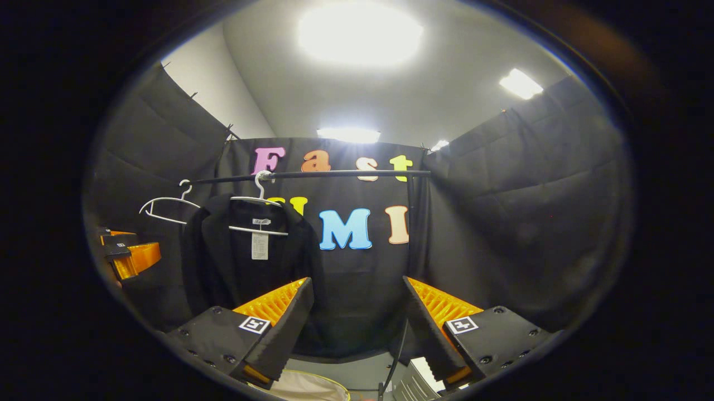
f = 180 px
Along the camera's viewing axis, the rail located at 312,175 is 0.47 m out.
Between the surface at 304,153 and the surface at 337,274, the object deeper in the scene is the surface at 304,153.
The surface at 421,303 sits 0.10 m from the camera.
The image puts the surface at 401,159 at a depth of 1.40 m.
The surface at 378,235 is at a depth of 1.15 m.
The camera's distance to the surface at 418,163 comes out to 1.39 m.
